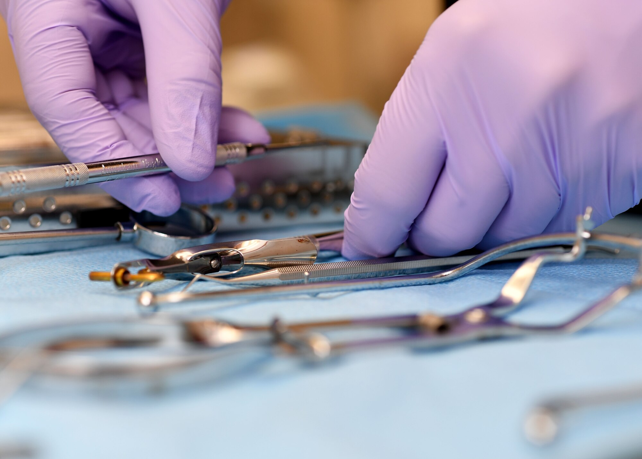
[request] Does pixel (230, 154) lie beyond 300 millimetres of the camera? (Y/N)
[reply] Y.
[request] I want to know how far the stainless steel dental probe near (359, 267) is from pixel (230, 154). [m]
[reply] 0.093 metres.
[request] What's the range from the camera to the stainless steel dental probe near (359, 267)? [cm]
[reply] 30.2 centimetres.
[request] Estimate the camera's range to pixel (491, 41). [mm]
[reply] 299 millimetres.
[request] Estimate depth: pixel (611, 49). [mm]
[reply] 304 millimetres.
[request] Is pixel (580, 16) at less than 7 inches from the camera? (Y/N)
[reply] N.
